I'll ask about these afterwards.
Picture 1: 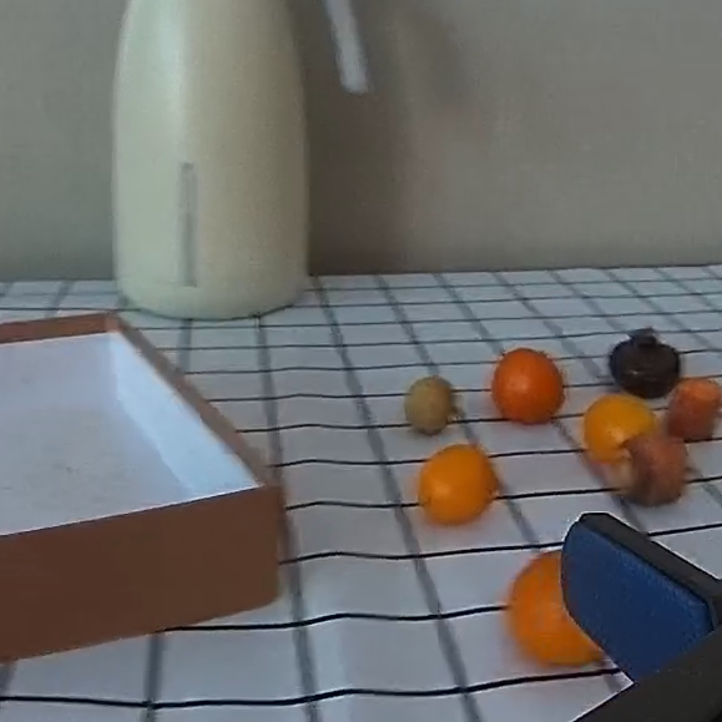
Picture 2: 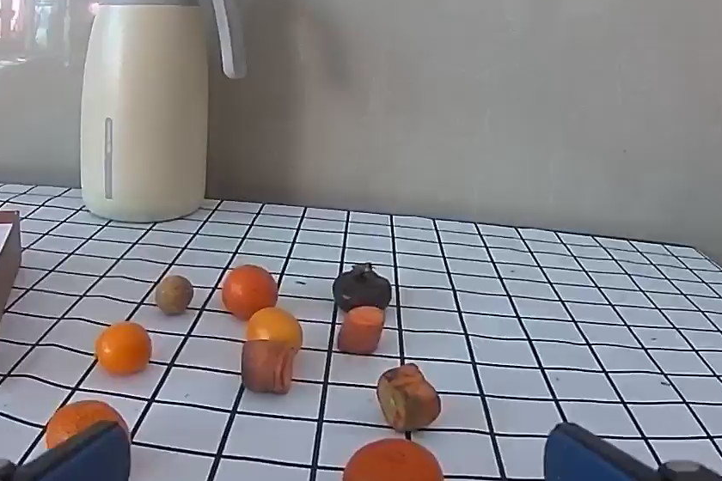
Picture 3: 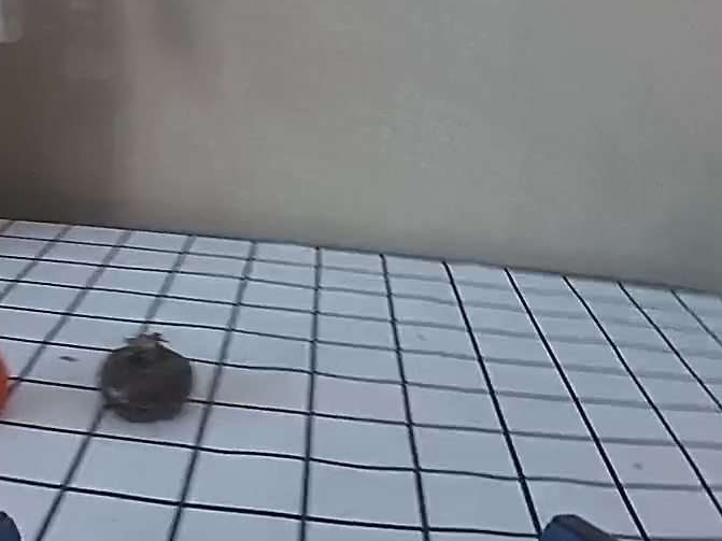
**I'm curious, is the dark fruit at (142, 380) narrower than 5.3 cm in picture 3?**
Yes

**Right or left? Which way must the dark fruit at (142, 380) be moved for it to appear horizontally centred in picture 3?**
Right

